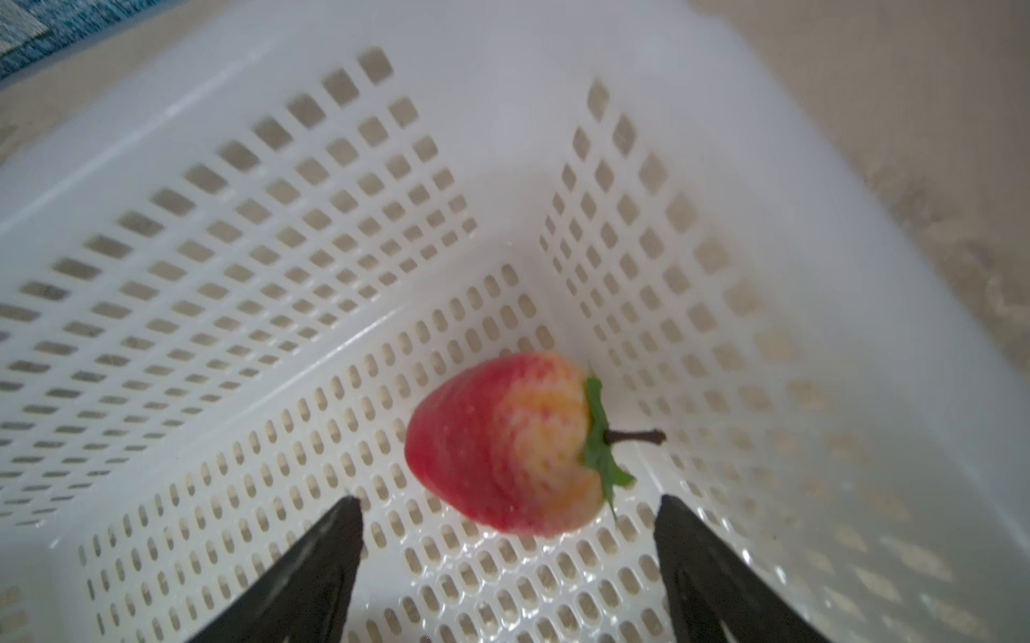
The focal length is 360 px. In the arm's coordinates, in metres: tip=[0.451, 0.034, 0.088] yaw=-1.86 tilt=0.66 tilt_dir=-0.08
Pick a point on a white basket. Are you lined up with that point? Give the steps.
White basket: at (373, 195)
Going straight down, the gripper lands at: (511, 508)
Gap right in the picture ≈ -0.045 m
Gap up in the picture ≈ 0.092 m
Picture right, in the arm's axes = (cos(yaw), sin(yaw)) = (cos(-1.86), sin(-1.86)) = (-0.285, -0.958)
Picture up, in the arm's axes = (-sin(yaw), cos(yaw)) = (0.958, -0.285)
Move = gap right × picture right + gap up × picture up = -0.045 × (-0.285, -0.958) + 0.092 × (0.958, -0.285) = (0.101, 0.017) m
New position = tip + move = (0.451, 0.034) + (0.101, 0.017) = (0.552, 0.051) m
Length of the move = √(0.101² + 0.017²) = 0.102 m
Lined up (within 0.02 m)? 0.102 ≥ 0.02, so no
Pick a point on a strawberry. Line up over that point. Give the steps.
Strawberry: at (509, 440)
Going straight down, the gripper lands at: (511, 508)
Gap right in the picture ≈ 0.001 m
Gap up in the picture ≈ 0.019 m
Picture right, in the arm's axes = (cos(yaw), sin(yaw)) = (cos(-1.86), sin(-1.86)) = (-0.285, -0.958)
Picture up, in the arm's axes = (-sin(yaw), cos(yaw)) = (0.958, -0.285)
Move = gap right × picture right + gap up × picture up = 0.001 × (-0.285, -0.958) + 0.019 × (0.958, -0.285) = (0.018, -0.006) m
New position = tip + move = (0.451, 0.034) + (0.018, -0.006) = (0.469, 0.028) m
Length of the move = √(0.018² + (-0.006)²) = 0.019 m
Lined up before moving (within 0.02 m)? 0.019 < 0.02, so yes
